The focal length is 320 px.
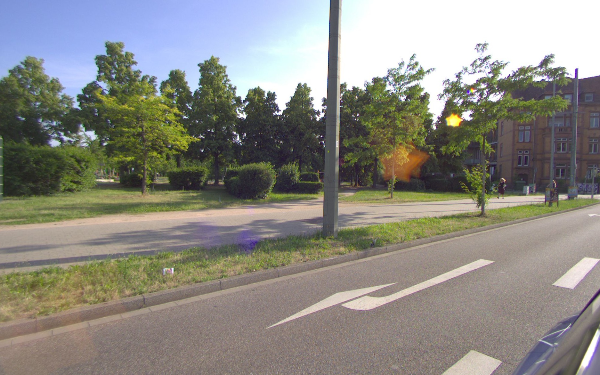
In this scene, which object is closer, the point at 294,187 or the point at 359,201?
the point at 359,201

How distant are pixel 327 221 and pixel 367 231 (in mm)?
1423

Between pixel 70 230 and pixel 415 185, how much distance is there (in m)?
32.7

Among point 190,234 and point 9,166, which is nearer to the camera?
point 190,234

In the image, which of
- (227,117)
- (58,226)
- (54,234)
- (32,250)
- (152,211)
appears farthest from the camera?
(227,117)

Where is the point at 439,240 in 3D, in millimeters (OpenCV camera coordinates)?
(3687, 1342, 8490)

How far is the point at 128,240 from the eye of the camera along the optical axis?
22.1 feet

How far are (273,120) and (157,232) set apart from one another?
91.1ft

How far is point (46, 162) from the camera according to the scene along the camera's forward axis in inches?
644

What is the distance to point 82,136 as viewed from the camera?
3889 cm

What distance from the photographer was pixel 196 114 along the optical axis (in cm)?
3357

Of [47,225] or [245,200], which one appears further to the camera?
[245,200]

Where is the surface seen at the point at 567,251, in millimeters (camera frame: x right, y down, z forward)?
(5960, 1364, 7217)

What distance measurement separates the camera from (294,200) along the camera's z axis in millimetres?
18591

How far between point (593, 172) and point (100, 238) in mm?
52853

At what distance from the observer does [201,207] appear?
43.2ft

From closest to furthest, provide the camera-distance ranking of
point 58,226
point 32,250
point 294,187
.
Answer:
point 32,250 → point 58,226 → point 294,187

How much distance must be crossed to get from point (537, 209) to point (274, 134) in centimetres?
2489

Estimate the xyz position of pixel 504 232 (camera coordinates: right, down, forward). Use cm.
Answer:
(634, 133, 1002)

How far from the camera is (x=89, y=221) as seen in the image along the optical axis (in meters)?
9.08

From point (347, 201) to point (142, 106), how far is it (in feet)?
40.5

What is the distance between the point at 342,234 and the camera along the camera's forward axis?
8304 mm

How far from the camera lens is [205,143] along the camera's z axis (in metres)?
31.6
